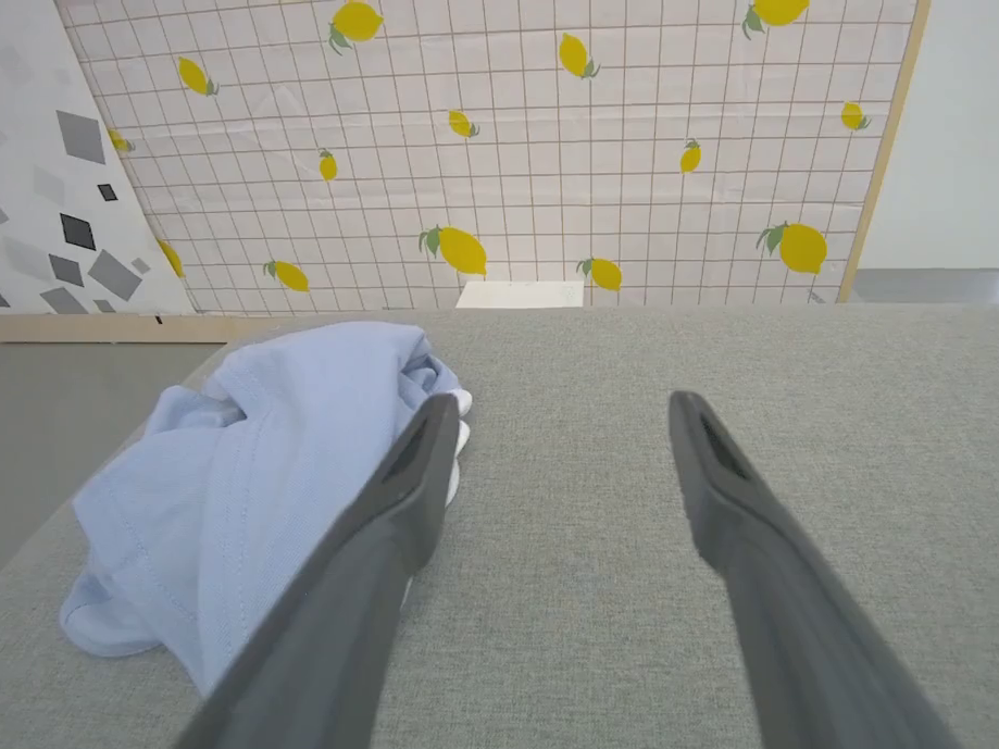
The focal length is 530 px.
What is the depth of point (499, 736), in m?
0.20
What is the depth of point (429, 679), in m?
0.21
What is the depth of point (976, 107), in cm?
90.4
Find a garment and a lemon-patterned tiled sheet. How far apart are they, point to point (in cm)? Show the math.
Garment: at (209, 509), depth ~ 21.1 cm
Lemon-patterned tiled sheet: at (383, 148), depth ~ 86.6 cm
Offset across the image ~ 44.0 cm
Depth offset = 86.6 - 21.1 = 65.5 cm
Total distance = sqrt(offset across the image**2 + depth offset**2) = sqrt(44.0**2 + 65.5**2) = 78.9 cm
